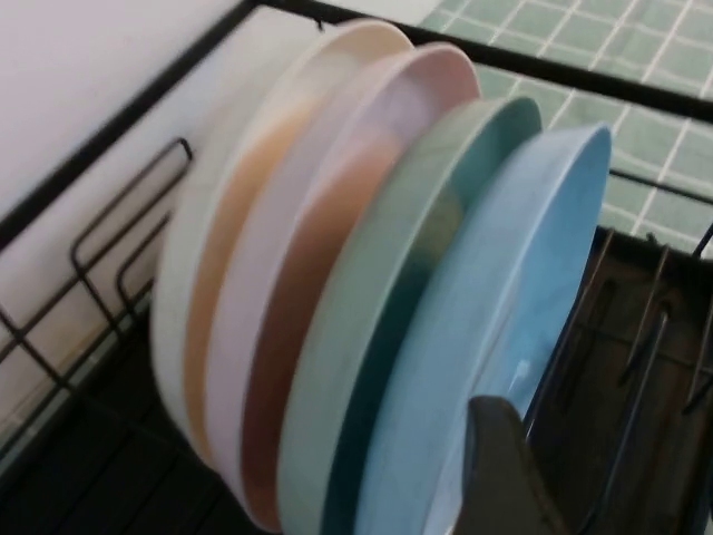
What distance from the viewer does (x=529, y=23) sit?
0.61 metres

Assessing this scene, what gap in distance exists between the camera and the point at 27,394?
0.38m

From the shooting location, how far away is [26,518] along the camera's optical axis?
13.71 inches

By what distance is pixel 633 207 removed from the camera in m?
0.50

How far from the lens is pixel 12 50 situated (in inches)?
11.74

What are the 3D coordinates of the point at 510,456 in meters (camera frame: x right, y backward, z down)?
(0.020, -0.092, 0.025)

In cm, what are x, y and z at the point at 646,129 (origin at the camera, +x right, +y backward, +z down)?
(23.3, -55.9, -11.8)

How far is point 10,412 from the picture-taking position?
37.5 cm

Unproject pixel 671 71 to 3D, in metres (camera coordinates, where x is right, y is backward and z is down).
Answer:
(0.253, -0.559, -0.166)

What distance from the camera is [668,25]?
0.60m

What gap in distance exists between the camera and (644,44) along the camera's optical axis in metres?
0.59

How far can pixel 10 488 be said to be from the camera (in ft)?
1.19
